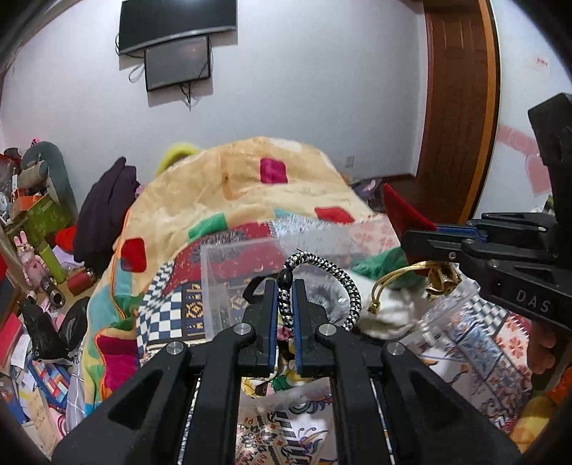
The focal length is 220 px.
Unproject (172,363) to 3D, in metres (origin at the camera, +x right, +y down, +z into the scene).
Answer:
(-0.038, 0.044, 0.057)

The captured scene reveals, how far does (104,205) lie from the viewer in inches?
20.58

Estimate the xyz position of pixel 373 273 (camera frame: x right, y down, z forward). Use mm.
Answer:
(84, 40, 197)

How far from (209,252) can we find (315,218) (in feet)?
1.20

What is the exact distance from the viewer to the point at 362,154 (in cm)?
174.8

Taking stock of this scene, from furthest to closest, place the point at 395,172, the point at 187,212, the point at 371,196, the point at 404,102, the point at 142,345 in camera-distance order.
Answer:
the point at 395,172
the point at 404,102
the point at 371,196
the point at 187,212
the point at 142,345

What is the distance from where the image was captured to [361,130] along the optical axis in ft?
5.31

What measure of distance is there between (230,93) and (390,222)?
4.537ft

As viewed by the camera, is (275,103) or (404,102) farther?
(404,102)

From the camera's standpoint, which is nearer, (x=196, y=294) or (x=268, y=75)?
(x=196, y=294)

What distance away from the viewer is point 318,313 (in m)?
0.09

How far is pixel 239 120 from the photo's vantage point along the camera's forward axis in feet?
4.18

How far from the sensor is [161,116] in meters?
1.06

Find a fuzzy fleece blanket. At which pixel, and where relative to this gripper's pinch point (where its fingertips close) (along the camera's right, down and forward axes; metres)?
[250,186], offset (-0.102, -0.163, 0.484)

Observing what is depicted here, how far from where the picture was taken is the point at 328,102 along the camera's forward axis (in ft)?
4.56

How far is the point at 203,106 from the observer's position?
1134 mm

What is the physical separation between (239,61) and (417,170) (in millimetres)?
1974

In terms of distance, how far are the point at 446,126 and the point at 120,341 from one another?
94.48 inches
